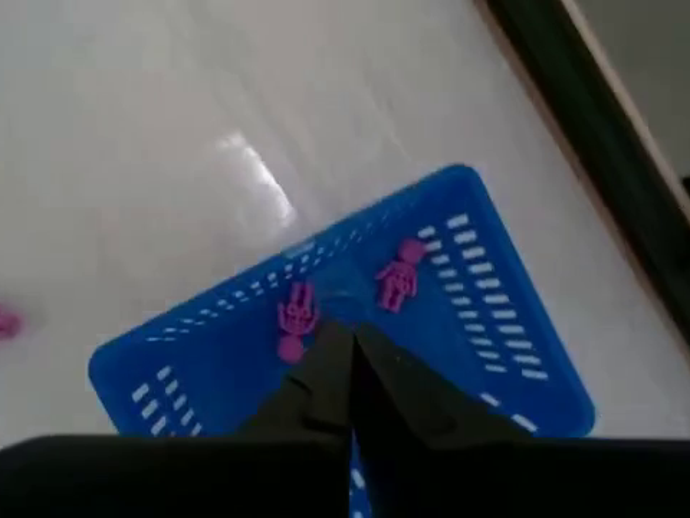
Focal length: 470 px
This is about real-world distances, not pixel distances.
### Tell me how far it is between the spot at column 268, row 169 and the spot at column 597, row 59. Reply in plain English.
As the crow flies, the spot at column 268, row 169 to the spot at column 597, row 59 is 17.4 cm.

### Tell me how far it is between the spot at column 206, row 320 and the spot at column 434, row 184. Reply in plain English.
As the crow flies, the spot at column 206, row 320 to the spot at column 434, row 184 is 10.6 cm.

### Tell me how far it is between the spot at column 578, row 184 and the spot at column 636, row 217. Reply in plain English.
As the crow flies, the spot at column 578, row 184 to the spot at column 636, row 217 is 3.2 cm.

### Depth estimate for the spot at column 434, row 184, please. Reply in plain English.
The camera is separated from the spot at column 434, row 184 by 16.6 cm.

